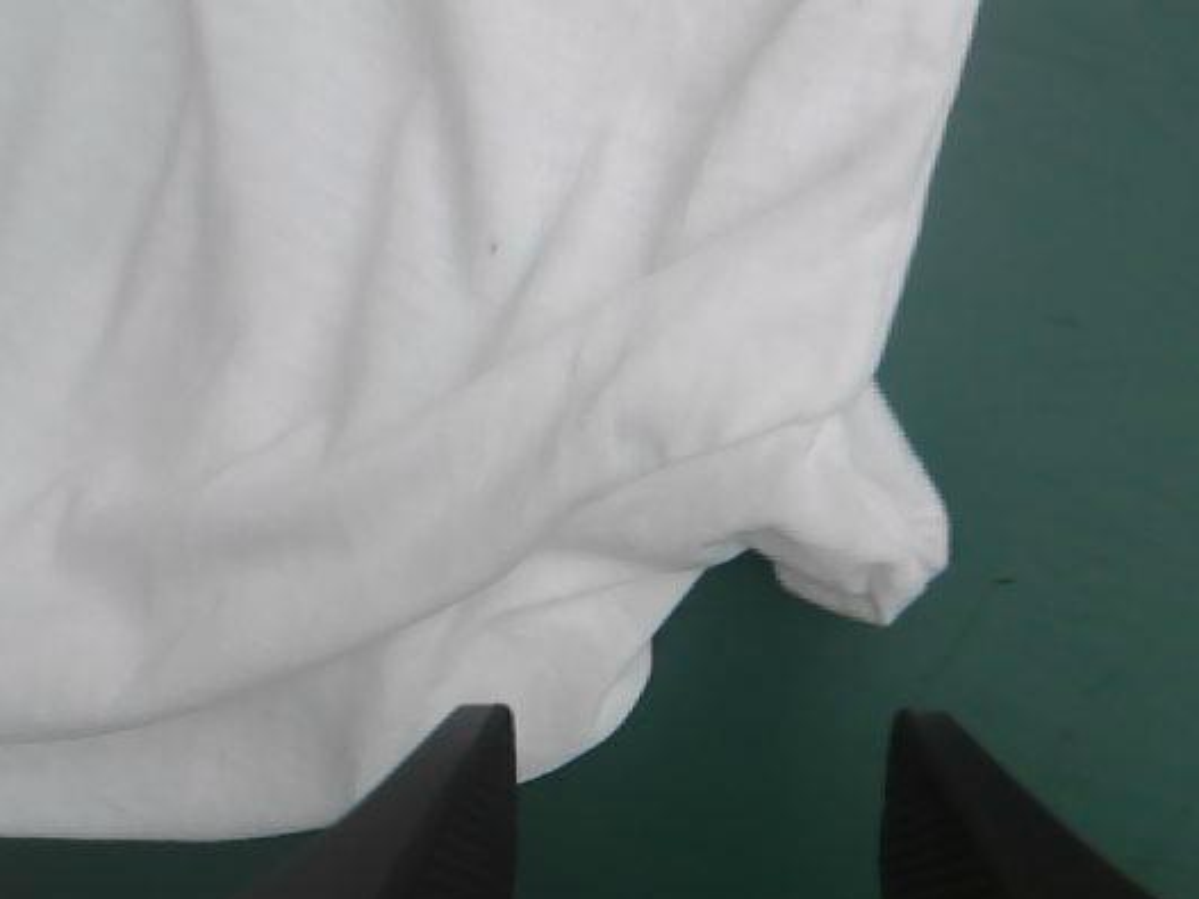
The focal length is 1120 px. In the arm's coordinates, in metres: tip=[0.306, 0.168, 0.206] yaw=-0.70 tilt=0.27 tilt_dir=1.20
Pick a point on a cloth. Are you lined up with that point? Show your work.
Cloth: at (403, 331)
Where the gripper would land: (740, 587)
Offset right in the image ≈ -0.069 m
Offset up in the image ≈ 0.053 m
Image right, in the arm's axes = (cos(yaw), sin(yaw)) = (cos(-0.70), sin(-0.70)) = (0.765, -0.644)
Image up, in the arm's axes = (-sin(yaw), cos(yaw)) = (0.644, 0.765)
Move = offset right × image right + offset up × image up = -0.069 × (0.765, -0.644) + 0.053 × (0.644, 0.765) = (-0.019, 0.085) m
New position = tip + move = (0.306, 0.168) + (-0.019, 0.085) = (0.287, 0.253) m
Distance to move = √((-0.019)² + 0.085²) = 0.087 m
Lined up (within 0.02 m)? 0.087 ≥ 0.02, so no
